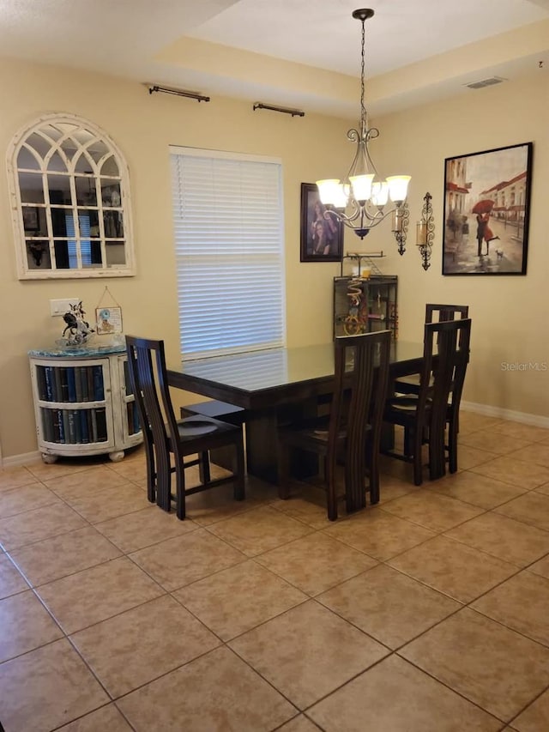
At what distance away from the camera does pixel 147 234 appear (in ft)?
14.1

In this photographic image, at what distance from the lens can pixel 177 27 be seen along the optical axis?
3.14m

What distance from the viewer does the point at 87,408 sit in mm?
3773

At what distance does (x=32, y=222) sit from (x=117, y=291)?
29.3 inches

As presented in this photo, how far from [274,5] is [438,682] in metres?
3.66

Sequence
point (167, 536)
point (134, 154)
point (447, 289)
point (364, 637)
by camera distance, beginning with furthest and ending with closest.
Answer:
point (447, 289) > point (134, 154) > point (167, 536) > point (364, 637)

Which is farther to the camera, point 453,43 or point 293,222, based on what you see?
point 293,222

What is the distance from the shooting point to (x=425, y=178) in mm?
5082

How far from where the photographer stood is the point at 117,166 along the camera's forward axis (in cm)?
406

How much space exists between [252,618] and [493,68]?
13.2 ft

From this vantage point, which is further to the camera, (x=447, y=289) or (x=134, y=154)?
(x=447, y=289)

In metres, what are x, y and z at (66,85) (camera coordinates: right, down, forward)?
(-1.42, -1.91, 3.79)

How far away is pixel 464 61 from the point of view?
163 inches

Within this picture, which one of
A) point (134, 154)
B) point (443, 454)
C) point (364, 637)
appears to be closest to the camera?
point (364, 637)

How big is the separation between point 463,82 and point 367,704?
433 centimetres

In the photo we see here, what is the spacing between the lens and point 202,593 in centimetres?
232

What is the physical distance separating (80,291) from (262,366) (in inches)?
61.1

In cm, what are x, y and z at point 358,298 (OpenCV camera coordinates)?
(80, -65, 532)

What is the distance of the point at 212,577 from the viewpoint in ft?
7.99

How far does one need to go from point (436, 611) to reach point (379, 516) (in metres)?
0.85

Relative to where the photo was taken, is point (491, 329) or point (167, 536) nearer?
point (167, 536)

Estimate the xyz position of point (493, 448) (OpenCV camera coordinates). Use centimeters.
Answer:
(159, 60, 404)

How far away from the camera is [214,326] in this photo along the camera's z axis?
483cm
